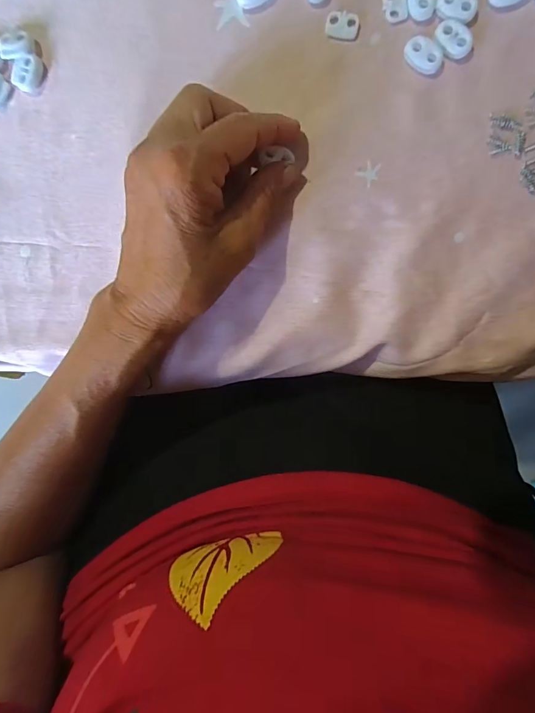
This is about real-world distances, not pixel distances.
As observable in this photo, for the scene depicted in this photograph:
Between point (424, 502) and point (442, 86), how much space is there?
0.24 meters

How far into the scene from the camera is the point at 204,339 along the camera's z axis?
257mm

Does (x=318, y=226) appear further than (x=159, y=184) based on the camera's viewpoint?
Yes

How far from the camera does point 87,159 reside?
24.4cm

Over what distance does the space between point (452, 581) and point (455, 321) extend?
134 mm

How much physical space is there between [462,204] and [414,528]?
0.18m

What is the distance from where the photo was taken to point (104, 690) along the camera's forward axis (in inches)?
5.96

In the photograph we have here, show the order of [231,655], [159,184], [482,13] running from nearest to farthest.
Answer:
[231,655] < [159,184] < [482,13]

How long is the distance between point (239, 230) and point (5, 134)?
18.2 centimetres

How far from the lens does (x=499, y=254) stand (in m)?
0.23

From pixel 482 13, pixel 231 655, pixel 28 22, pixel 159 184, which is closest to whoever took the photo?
pixel 231 655

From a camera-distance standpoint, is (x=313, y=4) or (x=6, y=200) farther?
(x=6, y=200)

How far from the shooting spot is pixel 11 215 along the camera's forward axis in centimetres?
25.7

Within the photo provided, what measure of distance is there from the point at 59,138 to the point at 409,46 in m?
0.22

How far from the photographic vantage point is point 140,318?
0.679ft

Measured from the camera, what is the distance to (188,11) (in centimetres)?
22.7

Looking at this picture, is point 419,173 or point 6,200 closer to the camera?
point 419,173

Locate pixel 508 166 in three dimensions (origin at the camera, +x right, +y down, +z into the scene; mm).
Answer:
(137, -109, 222)

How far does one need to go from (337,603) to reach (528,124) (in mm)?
265

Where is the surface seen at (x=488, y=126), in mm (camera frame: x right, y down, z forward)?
(125, -131, 220)

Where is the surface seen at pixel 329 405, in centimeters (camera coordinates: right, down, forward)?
(5.0, 3.9, 32.2)

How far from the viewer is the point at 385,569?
0.616 ft

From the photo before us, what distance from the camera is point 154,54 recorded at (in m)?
0.23
